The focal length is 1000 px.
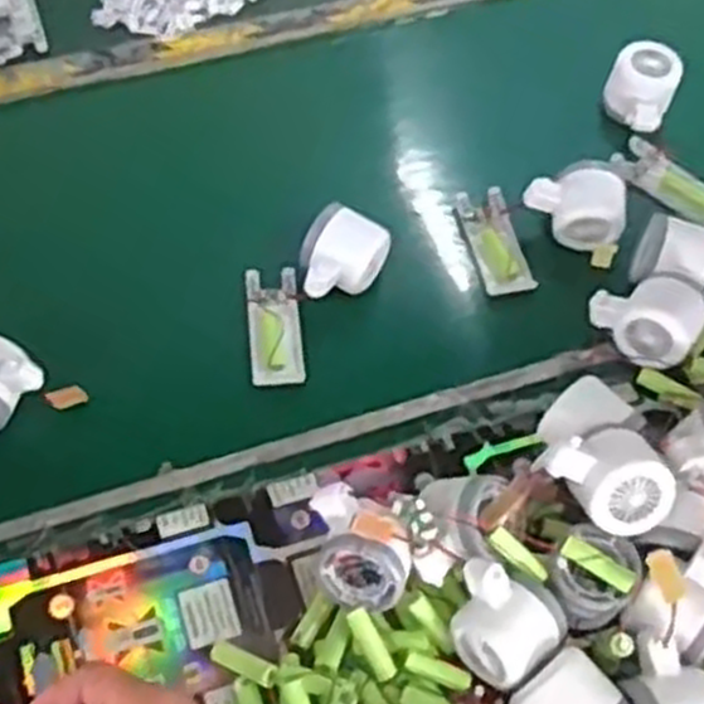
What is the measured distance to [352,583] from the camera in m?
0.646

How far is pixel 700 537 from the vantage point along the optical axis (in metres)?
0.656

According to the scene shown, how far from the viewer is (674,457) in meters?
0.678

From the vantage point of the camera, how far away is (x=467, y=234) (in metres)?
0.853

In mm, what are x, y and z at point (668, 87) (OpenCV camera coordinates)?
(278, -233, 899)

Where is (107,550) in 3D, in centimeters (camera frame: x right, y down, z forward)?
(-16.6, 13.5, 67.6)

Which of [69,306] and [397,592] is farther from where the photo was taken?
[69,306]

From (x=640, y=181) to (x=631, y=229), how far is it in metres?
0.069

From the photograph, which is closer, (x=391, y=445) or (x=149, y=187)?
(x=391, y=445)

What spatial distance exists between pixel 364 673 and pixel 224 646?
0.092 metres

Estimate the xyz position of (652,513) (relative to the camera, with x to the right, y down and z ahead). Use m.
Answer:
(0.193, 0.103, 0.647)

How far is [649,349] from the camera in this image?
0.758 m

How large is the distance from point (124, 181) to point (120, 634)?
1.620ft

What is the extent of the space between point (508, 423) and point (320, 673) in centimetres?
23.7

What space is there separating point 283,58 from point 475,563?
0.548 metres

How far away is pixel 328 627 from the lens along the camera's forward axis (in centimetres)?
65.8

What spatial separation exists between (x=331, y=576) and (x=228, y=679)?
0.311 feet

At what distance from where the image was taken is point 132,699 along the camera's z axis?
462 mm

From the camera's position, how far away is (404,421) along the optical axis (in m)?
0.753

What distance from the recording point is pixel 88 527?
27.02 inches

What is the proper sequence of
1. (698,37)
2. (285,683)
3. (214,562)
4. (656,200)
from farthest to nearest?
(698,37)
(656,200)
(214,562)
(285,683)

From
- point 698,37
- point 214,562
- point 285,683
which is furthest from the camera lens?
point 698,37

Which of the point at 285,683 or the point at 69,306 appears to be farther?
the point at 69,306
